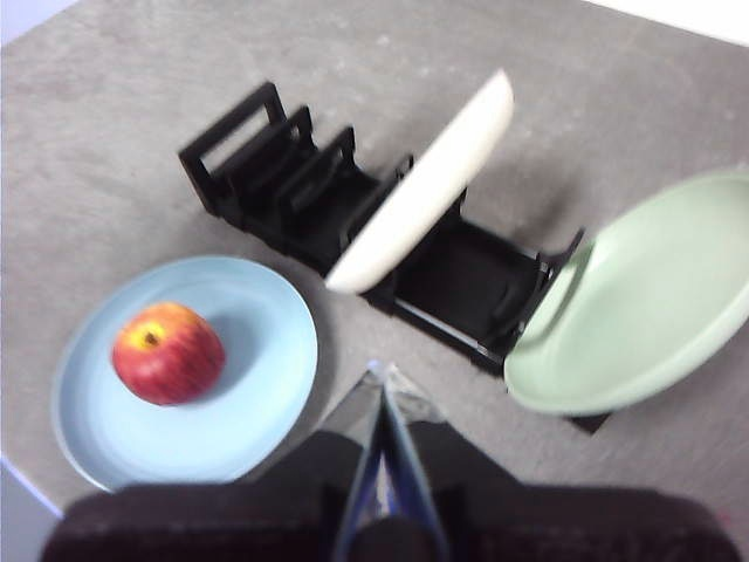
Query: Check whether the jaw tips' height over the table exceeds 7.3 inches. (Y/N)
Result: Y
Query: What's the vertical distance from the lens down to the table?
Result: It's 15.5 inches up.
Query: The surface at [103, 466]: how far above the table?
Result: It's 0.7 inches up.
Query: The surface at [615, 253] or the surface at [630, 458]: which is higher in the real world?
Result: It's the surface at [615, 253].
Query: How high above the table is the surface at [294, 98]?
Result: Its height is 0.0 inches.
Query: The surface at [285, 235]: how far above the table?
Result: It's 0.8 inches up.
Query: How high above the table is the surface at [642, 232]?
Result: Its height is 2.6 inches.
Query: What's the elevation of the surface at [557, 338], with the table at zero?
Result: Its height is 0.9 inches.
